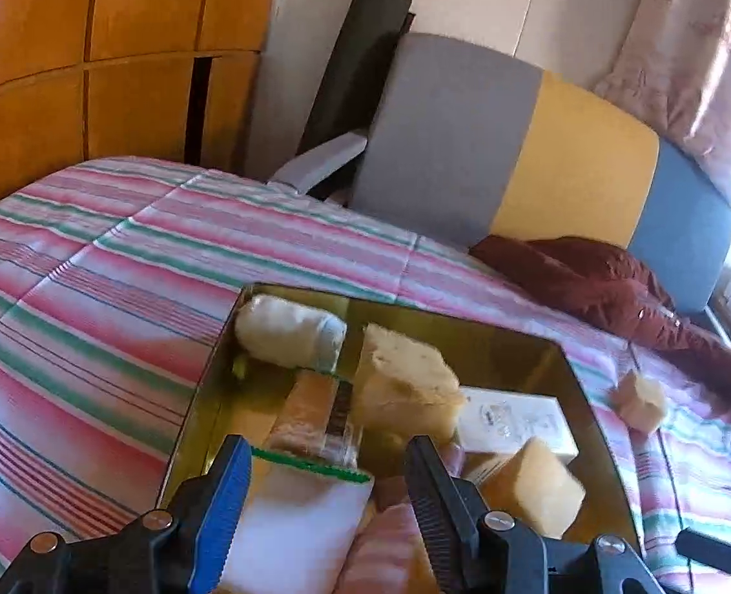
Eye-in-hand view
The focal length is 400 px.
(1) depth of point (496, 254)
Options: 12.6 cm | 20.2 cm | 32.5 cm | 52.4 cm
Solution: 52.4 cm
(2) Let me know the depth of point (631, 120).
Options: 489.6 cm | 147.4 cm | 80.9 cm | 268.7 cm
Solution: 80.9 cm
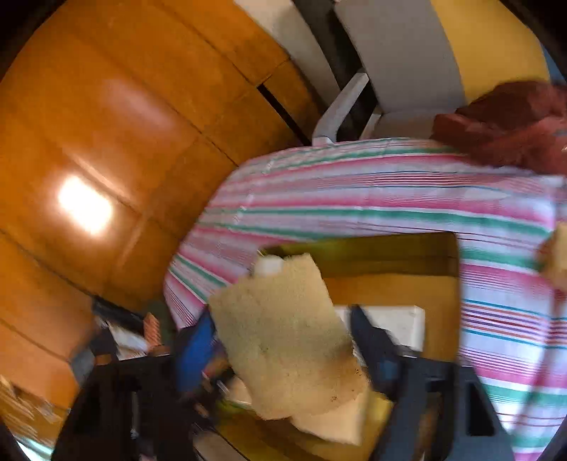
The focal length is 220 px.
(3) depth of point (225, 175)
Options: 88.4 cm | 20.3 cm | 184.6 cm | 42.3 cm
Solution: 88.4 cm
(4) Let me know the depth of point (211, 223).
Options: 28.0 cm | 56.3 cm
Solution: 56.3 cm
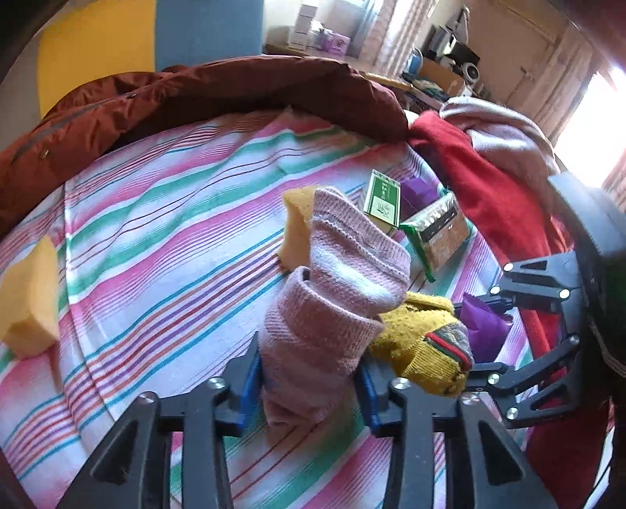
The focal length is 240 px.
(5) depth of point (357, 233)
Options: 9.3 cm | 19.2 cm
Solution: 9.3 cm
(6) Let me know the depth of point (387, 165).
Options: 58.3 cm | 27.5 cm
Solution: 27.5 cm
